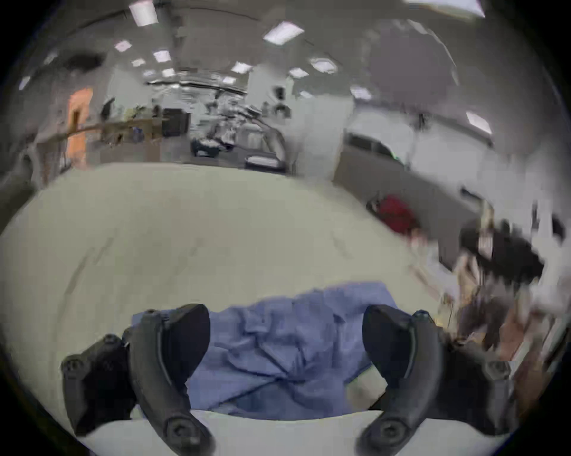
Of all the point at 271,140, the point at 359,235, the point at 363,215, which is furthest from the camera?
the point at 271,140

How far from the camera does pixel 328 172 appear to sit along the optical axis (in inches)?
109.99

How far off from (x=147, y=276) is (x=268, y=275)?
0.227 m

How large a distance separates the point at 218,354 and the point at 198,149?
3.700 meters

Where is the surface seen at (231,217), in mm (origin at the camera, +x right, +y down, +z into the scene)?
(-162, -33, 485)

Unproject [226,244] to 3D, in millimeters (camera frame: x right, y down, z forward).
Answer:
(-134, 36, 366)

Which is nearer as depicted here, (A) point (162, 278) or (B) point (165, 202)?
(A) point (162, 278)

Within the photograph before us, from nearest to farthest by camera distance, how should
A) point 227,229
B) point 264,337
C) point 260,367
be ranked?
point 260,367, point 264,337, point 227,229

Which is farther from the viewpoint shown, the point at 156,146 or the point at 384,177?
the point at 156,146

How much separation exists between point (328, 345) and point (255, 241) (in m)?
0.287

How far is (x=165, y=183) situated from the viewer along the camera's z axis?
54.5cm

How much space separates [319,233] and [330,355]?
42.8cm

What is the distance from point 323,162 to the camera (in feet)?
9.400

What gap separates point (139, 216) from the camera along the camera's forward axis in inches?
12.76

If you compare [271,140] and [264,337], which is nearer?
[264,337]

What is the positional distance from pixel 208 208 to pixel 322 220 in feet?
1.500

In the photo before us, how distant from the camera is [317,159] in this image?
295.8cm

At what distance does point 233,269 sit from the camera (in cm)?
30.8

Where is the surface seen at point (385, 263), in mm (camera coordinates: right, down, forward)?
(361, 128, 538)

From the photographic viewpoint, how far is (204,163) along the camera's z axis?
3118 mm

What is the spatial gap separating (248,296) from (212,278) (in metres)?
0.071

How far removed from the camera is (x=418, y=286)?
47.4 cm

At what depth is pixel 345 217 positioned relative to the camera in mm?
825
